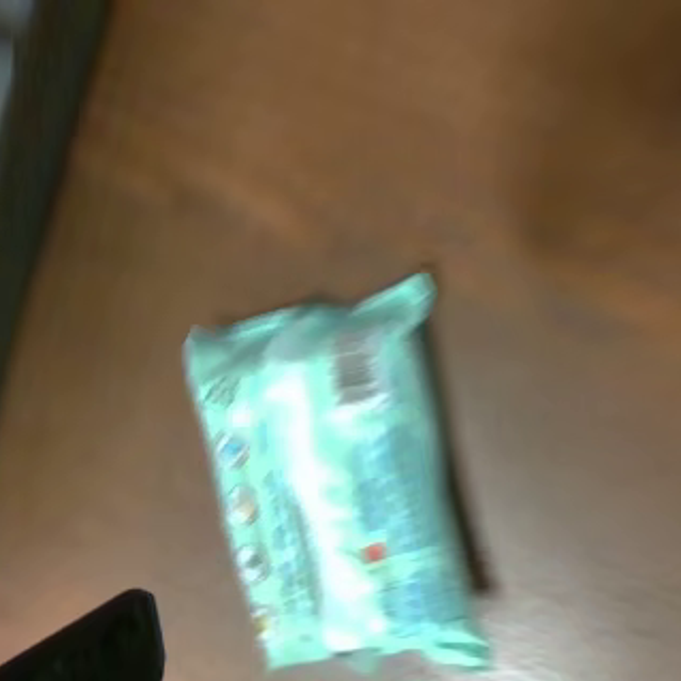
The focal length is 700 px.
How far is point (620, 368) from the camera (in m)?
0.229
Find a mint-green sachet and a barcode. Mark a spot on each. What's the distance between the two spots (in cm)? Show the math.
Mint-green sachet: at (308, 376), depth: about 23.5 cm
Barcode: at (357, 361), depth: about 23.2 cm
Gap across the image: about 1.8 cm
Depth gap = 23.5 - 23.2 = 0.3 cm
Total distance = sqrt(gap across the image^2 + depth gap^2) = sqrt(1.8^2 + 0.3^2) = 1.8 cm
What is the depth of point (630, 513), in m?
0.234
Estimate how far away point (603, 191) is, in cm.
22.4
